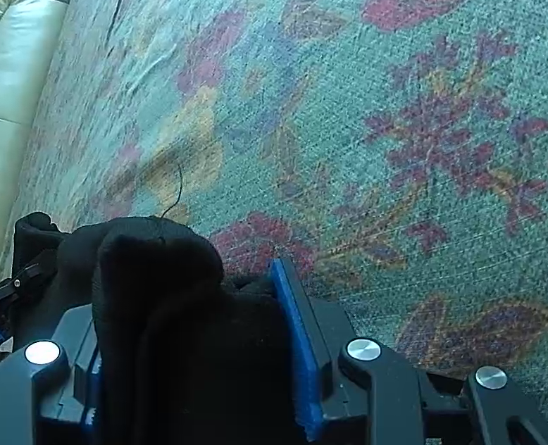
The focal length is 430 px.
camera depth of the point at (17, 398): 6 cm.
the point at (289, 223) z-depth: 15 cm.
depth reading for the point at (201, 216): 20 cm.
